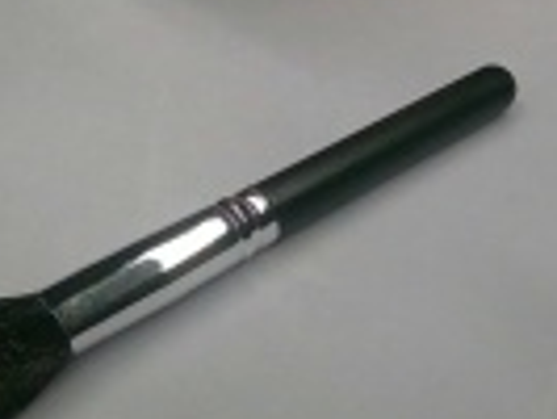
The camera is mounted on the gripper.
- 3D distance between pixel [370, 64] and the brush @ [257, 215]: 0.07 m
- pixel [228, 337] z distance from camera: 0.17 m
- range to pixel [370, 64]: 0.23 m
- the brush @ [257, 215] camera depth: 0.18 m
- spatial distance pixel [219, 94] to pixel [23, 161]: 0.05 m
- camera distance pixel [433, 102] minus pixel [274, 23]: -0.04 m
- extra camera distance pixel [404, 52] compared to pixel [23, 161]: 0.03 m
